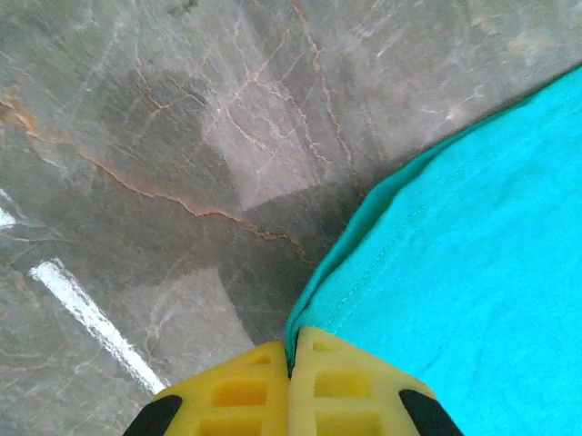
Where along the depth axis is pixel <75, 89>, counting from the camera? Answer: 10.0cm.
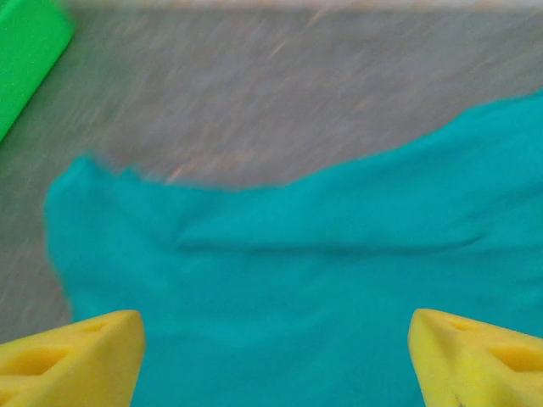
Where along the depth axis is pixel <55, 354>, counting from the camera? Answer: 7.1cm.
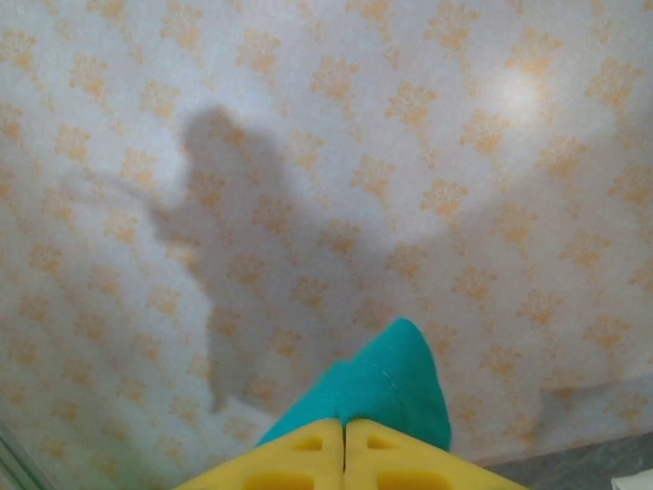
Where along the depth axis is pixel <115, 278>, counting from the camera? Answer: 71.5cm.
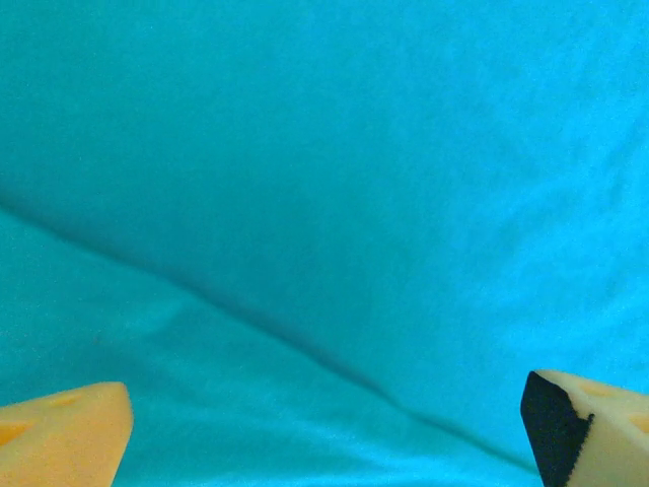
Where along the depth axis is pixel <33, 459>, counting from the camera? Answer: 6.5cm.
